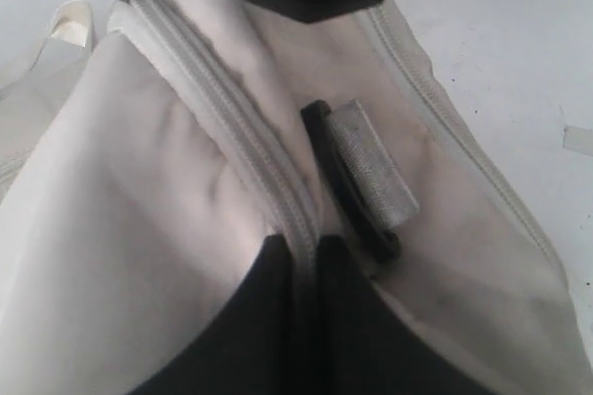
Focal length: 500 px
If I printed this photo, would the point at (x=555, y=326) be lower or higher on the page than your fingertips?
Lower
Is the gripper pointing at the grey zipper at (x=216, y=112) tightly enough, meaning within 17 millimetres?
No
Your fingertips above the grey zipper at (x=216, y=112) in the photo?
No
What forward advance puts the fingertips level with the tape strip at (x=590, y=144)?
8.8 inches
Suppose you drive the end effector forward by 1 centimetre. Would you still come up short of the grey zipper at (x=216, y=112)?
Yes
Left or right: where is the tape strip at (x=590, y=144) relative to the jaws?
Right
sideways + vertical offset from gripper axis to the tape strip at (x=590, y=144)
Right 7.9 inches and down 2.1 inches
